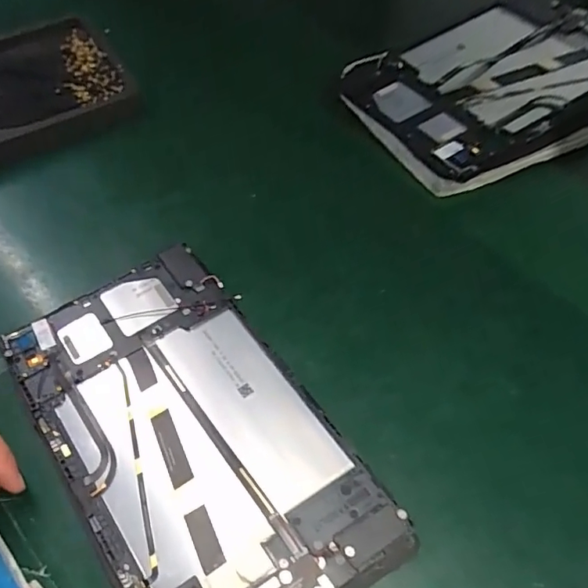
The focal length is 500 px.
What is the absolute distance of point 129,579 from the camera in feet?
0.767

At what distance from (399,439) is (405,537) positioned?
64 mm

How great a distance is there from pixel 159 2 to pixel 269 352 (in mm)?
619

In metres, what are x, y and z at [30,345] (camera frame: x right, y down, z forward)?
(-0.178, 0.035, 0.306)

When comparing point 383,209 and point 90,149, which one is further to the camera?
point 383,209

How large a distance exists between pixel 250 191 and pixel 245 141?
0.046 meters

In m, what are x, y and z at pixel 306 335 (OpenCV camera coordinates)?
(0.004, 0.032, 0.351)

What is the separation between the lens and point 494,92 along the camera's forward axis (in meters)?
0.478

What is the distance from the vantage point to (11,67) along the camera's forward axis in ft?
1.550

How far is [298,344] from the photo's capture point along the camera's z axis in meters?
0.344

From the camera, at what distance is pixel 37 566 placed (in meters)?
0.243

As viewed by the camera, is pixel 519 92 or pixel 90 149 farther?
pixel 519 92

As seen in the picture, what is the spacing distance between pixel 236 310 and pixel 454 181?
201 millimetres

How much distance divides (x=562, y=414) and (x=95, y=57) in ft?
1.597

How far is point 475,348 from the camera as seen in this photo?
35.9cm

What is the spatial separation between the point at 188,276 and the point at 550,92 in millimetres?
331

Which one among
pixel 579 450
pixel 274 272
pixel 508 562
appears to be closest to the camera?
pixel 508 562

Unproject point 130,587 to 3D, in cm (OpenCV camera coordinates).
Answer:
(-8.6, 15.6, 23.2)

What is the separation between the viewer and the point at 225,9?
791mm

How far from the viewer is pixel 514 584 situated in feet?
0.911

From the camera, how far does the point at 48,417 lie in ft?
0.917

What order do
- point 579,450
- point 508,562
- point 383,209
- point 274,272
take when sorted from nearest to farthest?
point 508,562 < point 579,450 < point 274,272 < point 383,209

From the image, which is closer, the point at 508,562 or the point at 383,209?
the point at 508,562
